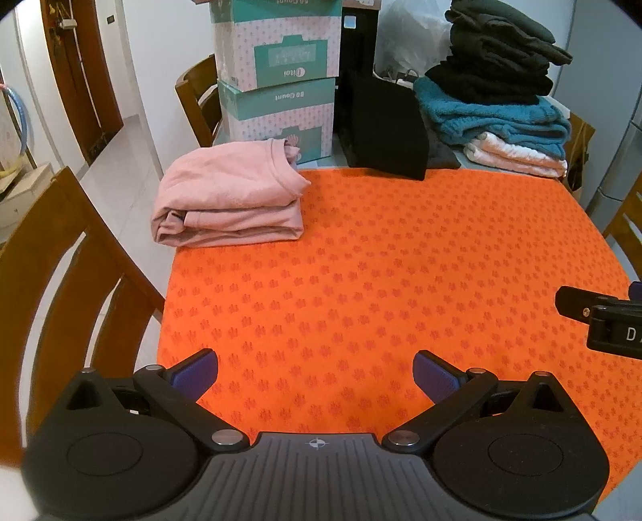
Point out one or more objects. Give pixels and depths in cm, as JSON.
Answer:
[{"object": "orange mat", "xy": [401, 261], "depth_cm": 35.9}]

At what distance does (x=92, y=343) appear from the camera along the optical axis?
1.312ft

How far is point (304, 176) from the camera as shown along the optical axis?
1.518ft

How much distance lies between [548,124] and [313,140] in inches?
19.78

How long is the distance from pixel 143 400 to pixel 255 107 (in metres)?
0.408

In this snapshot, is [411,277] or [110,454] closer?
[110,454]

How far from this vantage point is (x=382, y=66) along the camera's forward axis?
781 mm

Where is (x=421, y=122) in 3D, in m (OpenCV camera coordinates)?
(0.186, -0.280, 0.460)

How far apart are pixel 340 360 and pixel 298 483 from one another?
0.786ft

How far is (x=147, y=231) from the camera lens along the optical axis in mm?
1480

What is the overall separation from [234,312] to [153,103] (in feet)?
3.559

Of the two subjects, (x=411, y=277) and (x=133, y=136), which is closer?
(x=411, y=277)

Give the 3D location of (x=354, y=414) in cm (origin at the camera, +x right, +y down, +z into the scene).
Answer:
(3.4, 12.1, 25.1)

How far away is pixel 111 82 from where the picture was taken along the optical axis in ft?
6.972

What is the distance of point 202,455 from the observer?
5.7 cm

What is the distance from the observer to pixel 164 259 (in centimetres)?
136.1

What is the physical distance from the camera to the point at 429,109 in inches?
19.96
